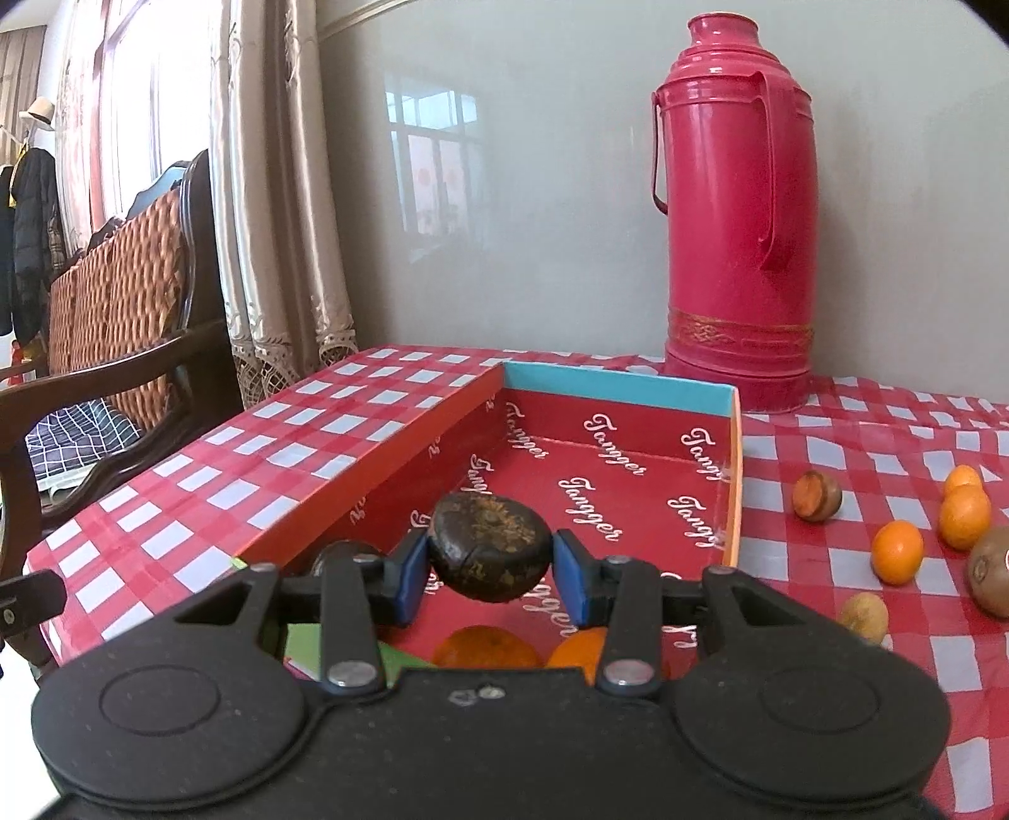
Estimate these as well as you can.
- When the small brown fruit located at (814,494) is pulled away from the dark brown wrinkled fruit located at (492,547), which side of the small brown fruit located at (814,494) goes first, right or left?
- right
- Which of the small brown fruit located at (814,494) or the dark brown wrinkled fruit located at (492,547) could the wrist camera touch with a longer straight move?
- the small brown fruit
- Once the picture is given a quarter turn to the left, is the dark brown wrinkled fruit located at (492,547) positioned lower or higher than the small brown fruit located at (814,494)?
- lower
